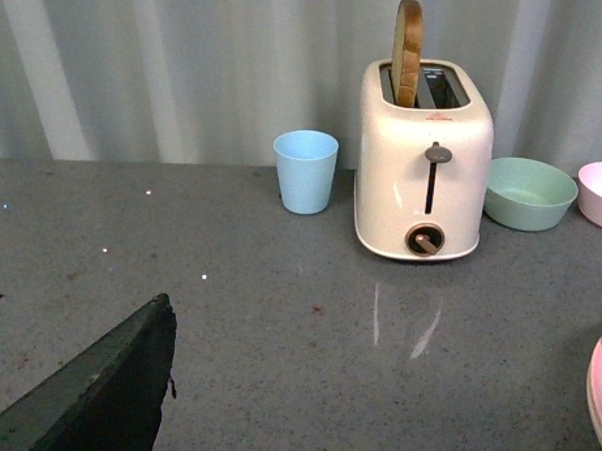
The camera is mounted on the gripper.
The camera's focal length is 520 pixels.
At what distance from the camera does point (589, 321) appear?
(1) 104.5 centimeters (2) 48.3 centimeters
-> 2
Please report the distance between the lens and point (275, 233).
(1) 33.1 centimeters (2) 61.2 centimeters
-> 2
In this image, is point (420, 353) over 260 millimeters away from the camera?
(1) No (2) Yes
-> 2
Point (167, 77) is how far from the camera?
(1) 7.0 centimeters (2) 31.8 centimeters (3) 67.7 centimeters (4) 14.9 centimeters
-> 3
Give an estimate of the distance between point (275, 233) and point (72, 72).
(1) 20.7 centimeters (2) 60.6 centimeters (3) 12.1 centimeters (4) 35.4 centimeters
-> 4
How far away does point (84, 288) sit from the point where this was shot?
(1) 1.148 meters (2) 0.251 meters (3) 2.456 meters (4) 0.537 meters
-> 4
